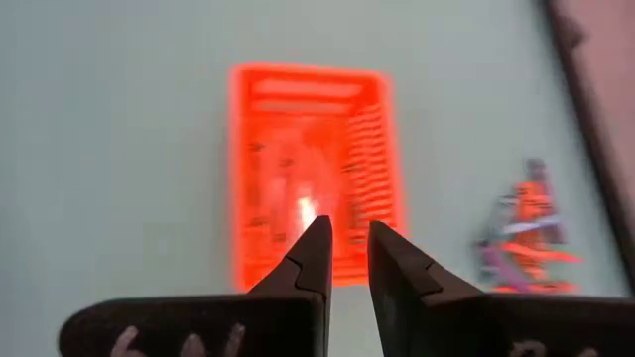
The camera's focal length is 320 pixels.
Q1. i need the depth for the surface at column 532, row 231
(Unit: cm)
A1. The depth is 33.5 cm.

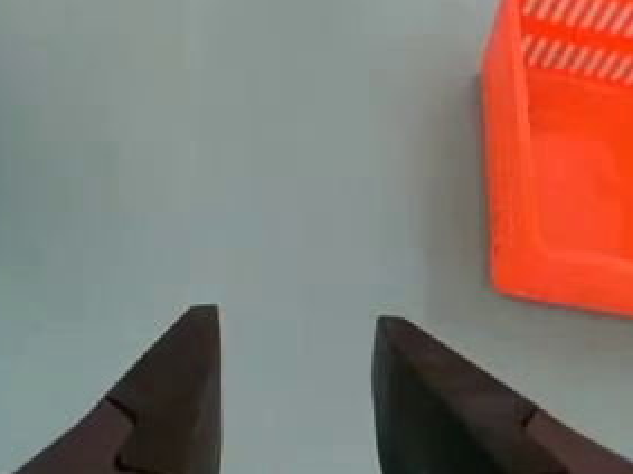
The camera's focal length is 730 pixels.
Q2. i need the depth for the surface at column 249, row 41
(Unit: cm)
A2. The depth is 34.8 cm.

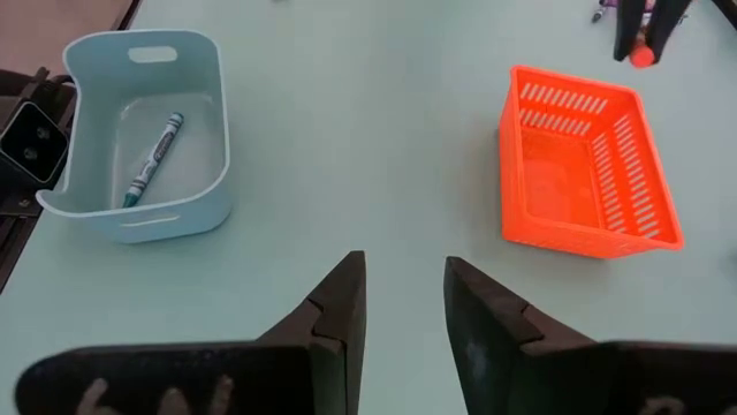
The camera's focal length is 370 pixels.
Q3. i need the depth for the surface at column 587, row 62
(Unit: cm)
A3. The depth is 43.1 cm.

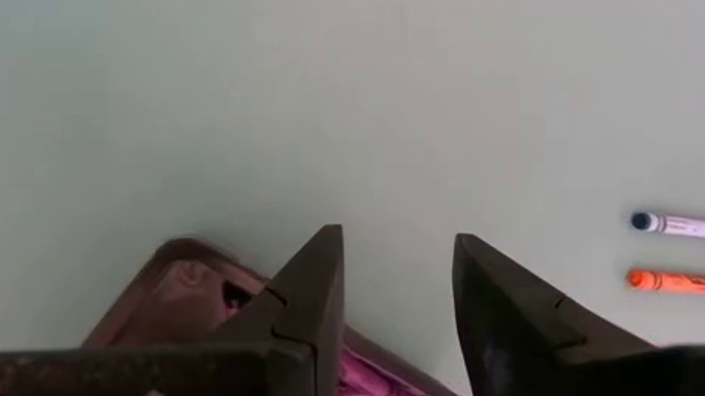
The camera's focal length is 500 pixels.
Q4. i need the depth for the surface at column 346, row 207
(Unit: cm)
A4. The depth is 18.9 cm.

